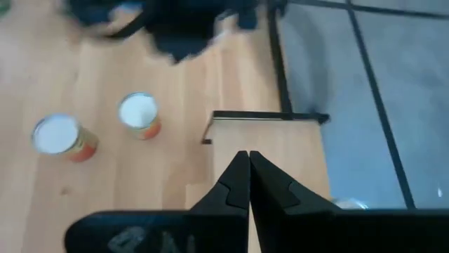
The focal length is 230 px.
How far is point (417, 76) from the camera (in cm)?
187.0
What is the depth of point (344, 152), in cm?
152.5
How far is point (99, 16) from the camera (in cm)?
21.3
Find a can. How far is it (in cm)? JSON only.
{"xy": [61, 138], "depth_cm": 37.3}
